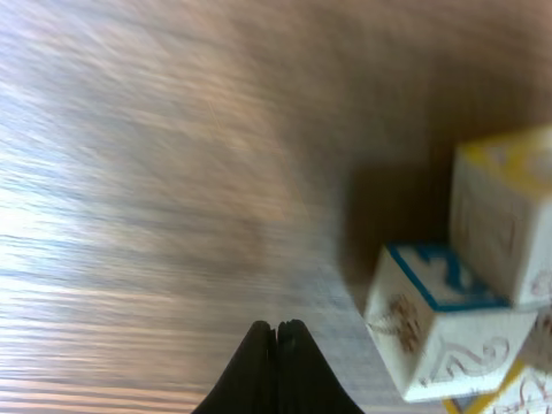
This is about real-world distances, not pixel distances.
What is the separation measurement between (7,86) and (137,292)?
58 millimetres

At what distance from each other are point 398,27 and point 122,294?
9.7 cm

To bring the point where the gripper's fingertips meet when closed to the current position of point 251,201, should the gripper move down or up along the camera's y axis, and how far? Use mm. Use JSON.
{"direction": "up", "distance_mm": 35}

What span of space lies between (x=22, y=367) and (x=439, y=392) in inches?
4.65

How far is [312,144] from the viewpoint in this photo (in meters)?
0.09

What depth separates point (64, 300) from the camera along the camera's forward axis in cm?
10.1

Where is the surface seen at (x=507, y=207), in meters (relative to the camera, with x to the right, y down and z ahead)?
(0.053, 0.000, 0.084)

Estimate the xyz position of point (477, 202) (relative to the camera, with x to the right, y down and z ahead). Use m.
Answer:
(0.051, -0.001, 0.094)

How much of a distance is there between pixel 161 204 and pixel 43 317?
49 mm

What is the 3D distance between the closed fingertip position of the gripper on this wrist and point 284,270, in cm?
2.0

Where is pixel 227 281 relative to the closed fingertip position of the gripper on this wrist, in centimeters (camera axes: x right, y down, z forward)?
(-1.4, -1.3, 1.1)

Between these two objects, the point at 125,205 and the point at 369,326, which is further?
the point at 369,326

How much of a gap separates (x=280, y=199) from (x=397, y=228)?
0.04m

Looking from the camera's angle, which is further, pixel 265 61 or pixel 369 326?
pixel 369 326

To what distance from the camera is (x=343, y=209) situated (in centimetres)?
10.1

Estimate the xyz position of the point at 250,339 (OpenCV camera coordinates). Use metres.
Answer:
(-0.006, 0.029, 0.081)

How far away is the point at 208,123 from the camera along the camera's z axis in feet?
0.28

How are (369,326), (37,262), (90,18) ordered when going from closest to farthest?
(90,18) < (37,262) < (369,326)

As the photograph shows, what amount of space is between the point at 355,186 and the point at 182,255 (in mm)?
50

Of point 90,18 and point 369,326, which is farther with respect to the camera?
point 369,326

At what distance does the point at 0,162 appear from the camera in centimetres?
8.2

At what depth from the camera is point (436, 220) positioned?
0.354 ft

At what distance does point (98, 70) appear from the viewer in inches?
3.03

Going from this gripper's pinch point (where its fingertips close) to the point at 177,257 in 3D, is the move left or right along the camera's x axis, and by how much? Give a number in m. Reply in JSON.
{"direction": "left", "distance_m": 0.027}

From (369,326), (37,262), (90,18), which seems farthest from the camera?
(369,326)

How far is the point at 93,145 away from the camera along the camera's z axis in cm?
8.4

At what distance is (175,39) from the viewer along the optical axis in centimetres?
7.6
